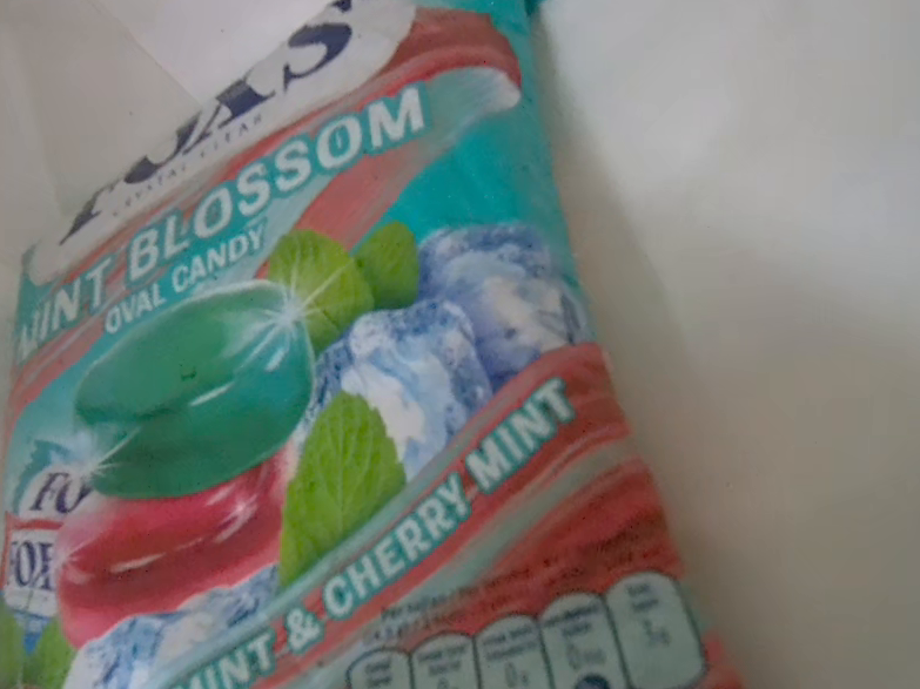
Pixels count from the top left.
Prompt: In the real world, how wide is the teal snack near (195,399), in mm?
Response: 31 millimeters

